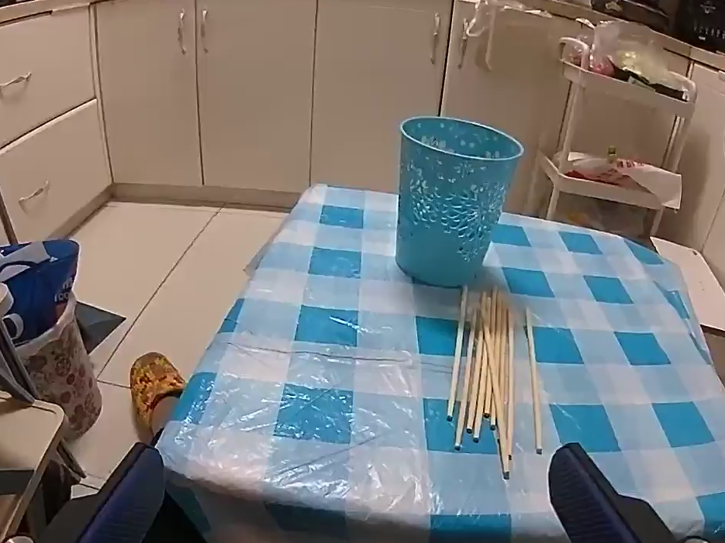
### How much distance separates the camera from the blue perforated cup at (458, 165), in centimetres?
Depth: 42.0cm.

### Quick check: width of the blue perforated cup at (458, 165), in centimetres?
Around 10.7cm across.

